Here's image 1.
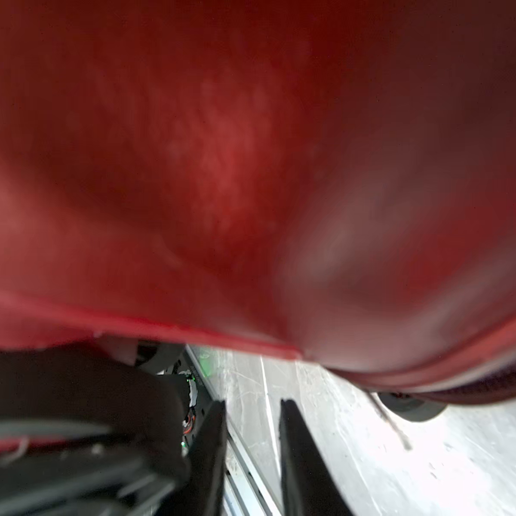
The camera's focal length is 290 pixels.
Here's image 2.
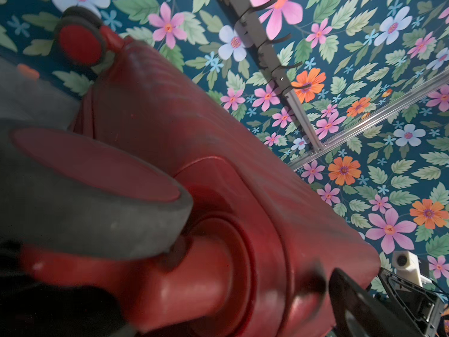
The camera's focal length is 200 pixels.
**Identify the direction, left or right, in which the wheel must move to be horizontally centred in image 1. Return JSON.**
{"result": "left"}

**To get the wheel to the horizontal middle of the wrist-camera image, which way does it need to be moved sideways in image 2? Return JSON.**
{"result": "right"}

